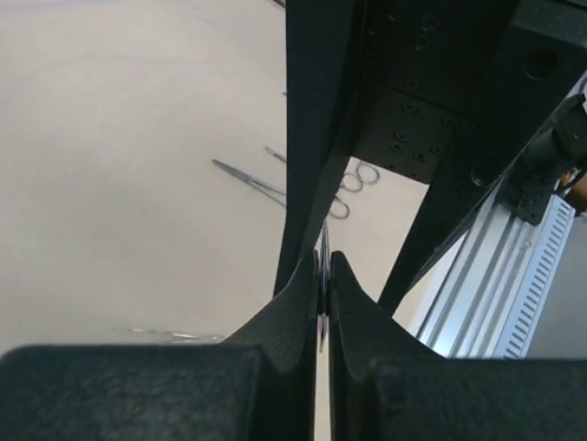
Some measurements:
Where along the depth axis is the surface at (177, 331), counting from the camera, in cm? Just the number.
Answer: 45.9
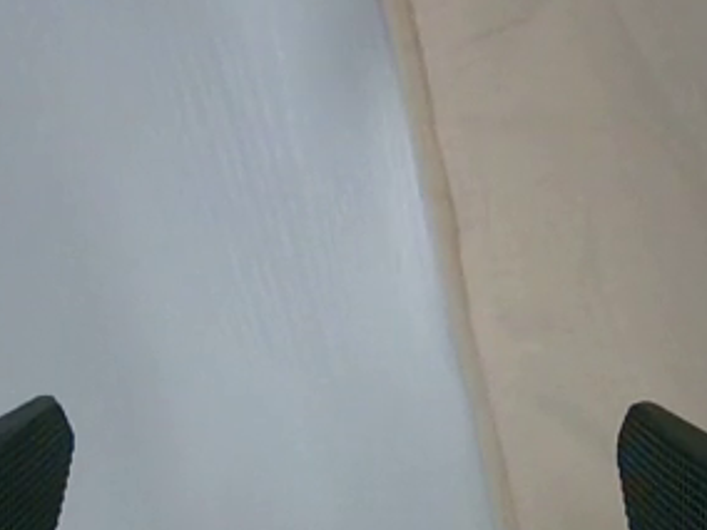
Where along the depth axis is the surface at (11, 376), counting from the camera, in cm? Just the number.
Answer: 35.2
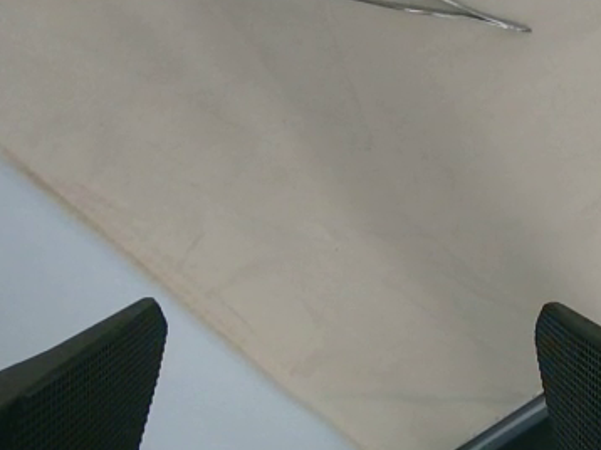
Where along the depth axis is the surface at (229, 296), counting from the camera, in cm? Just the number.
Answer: 34.1
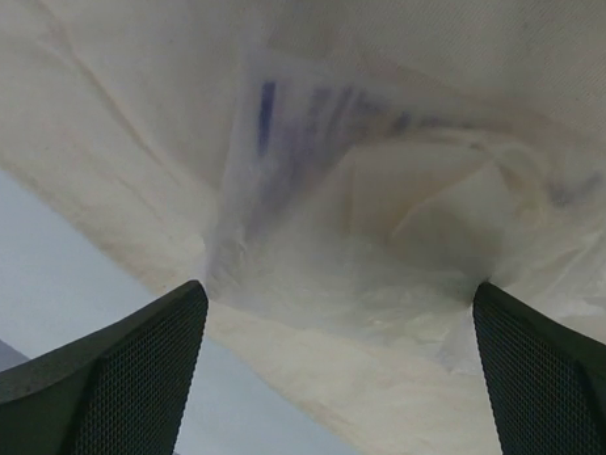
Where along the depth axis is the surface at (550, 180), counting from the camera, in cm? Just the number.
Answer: 12.0
